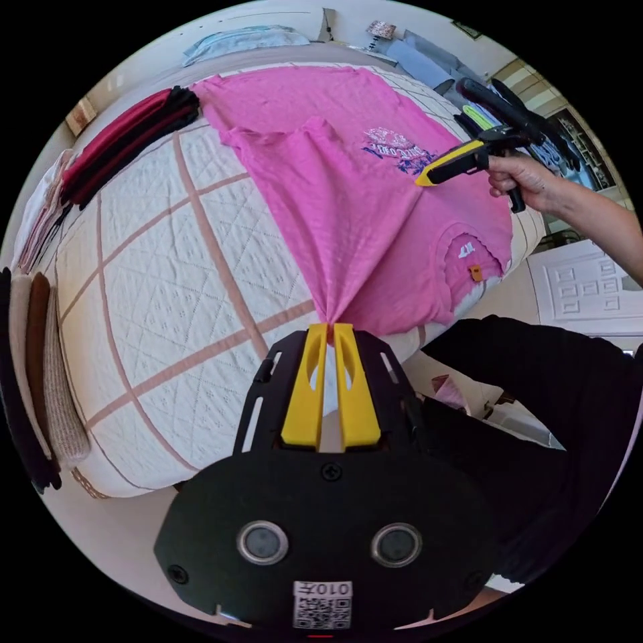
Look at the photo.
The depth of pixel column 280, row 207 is 7.2 in.
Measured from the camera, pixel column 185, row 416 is 6.6 in away.
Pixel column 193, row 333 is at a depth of 6.7 in.
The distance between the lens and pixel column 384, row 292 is 8.4 in.
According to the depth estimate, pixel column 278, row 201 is 7.2 in from the camera.
